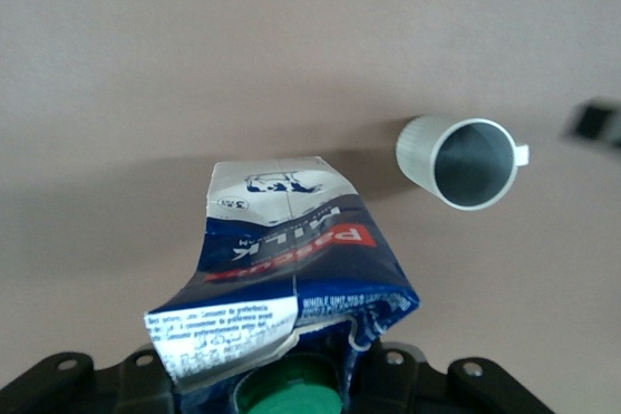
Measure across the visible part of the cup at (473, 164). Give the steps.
Physical size ~ 11.5 cm
Opposite edges: (409, 123), (510, 188)
Size in the image = sqrt((510 - 409)**2 + (188 - 123)**2) = 120 px
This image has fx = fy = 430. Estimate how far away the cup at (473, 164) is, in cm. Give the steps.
Depth = focal length * physical size / size in the image = 430 * 11.5 / 120 = 41.2 cm
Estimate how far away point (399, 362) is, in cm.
11.4
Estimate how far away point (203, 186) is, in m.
0.43
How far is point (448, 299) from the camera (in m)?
0.51
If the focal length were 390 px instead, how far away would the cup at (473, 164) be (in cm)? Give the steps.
Depth = focal length * physical size / size in the image = 390 * 11.5 / 120 = 37.4 cm
